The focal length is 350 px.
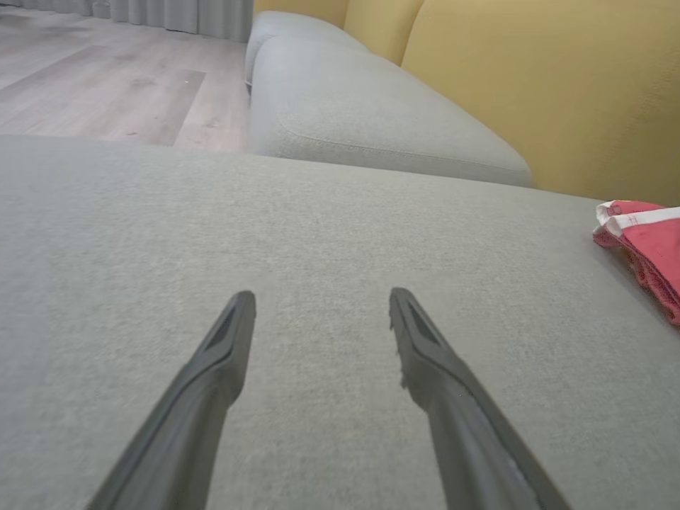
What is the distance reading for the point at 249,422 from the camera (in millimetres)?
149

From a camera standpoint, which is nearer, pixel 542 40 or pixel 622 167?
pixel 622 167

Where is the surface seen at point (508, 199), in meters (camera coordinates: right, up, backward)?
(0.201, 0.066, -0.425)

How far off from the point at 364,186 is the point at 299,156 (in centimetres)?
27.2

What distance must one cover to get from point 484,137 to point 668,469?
27.45 inches

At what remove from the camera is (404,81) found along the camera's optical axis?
1038mm

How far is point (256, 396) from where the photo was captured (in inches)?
6.23

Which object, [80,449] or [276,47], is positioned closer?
[80,449]

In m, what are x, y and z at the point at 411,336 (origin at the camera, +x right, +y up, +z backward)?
(0.017, -0.020, -0.085)

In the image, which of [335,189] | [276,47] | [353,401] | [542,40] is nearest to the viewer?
[353,401]

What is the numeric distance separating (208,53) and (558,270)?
2.99 metres

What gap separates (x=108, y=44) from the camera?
2.23m

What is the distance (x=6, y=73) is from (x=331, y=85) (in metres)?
1.69

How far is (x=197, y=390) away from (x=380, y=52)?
1.99 metres

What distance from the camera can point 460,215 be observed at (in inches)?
13.78

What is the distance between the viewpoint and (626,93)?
63.0cm

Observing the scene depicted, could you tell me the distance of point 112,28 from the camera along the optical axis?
266.0 cm

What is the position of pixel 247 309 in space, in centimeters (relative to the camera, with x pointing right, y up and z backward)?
(-2.6, -1.5, -9.4)

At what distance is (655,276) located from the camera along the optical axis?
302 mm

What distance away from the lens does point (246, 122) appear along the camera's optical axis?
61.13 inches

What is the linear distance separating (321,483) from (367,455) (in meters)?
0.02

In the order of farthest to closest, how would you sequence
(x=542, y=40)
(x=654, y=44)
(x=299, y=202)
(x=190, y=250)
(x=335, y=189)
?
(x=542, y=40)
(x=654, y=44)
(x=335, y=189)
(x=299, y=202)
(x=190, y=250)
